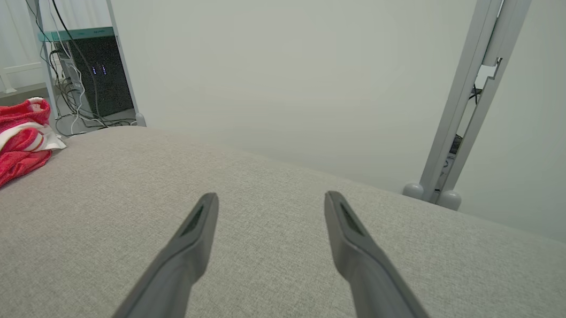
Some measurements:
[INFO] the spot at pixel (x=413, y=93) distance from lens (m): 0.529
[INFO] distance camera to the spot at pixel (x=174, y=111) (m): 0.898
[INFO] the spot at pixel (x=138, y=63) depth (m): 0.886
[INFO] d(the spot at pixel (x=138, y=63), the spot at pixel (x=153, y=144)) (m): 0.587
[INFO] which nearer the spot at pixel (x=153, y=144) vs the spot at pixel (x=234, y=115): spot at pixel (x=153, y=144)
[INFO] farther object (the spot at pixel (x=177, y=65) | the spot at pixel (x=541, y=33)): spot at pixel (x=177, y=65)
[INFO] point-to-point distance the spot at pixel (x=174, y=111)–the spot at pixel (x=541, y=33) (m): 0.905
